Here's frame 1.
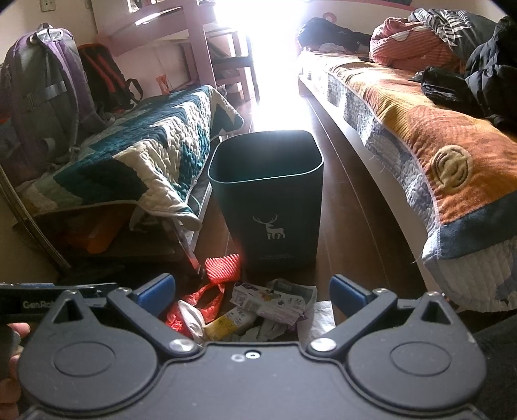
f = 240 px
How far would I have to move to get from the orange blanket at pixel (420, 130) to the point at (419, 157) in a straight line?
4.7cm
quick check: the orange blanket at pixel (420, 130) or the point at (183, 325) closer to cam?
the orange blanket at pixel (420, 130)
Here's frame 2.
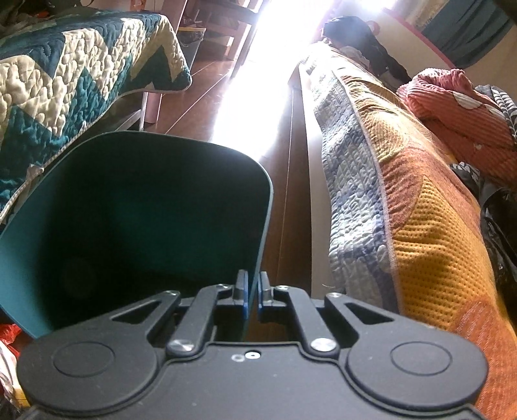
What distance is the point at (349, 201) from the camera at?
30.6cm
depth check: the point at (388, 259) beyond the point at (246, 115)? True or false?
false
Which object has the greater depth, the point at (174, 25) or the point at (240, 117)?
the point at (240, 117)
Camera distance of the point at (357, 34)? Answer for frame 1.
114.8cm
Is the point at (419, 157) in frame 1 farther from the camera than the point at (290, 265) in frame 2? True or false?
false
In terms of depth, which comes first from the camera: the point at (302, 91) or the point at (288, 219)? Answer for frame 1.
the point at (288, 219)
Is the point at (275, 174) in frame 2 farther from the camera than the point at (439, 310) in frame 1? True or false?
true
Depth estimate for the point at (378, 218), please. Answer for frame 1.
64.6cm
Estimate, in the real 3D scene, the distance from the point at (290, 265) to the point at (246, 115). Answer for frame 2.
68.1cm
